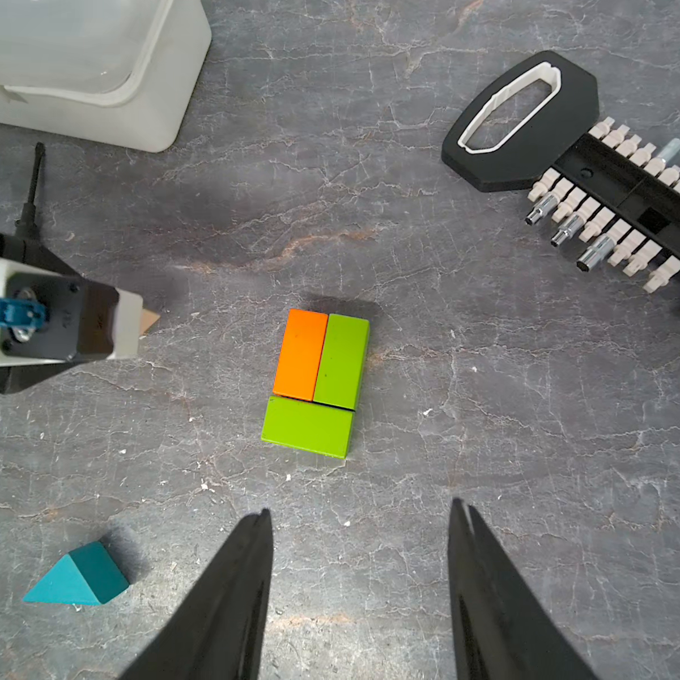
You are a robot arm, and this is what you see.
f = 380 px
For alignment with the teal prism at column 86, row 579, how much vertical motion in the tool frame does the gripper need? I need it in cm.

Down: 16.5 centimetres

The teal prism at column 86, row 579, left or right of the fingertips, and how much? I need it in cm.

Left: 18.1 centimetres

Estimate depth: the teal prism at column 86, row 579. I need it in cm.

25.4 centimetres

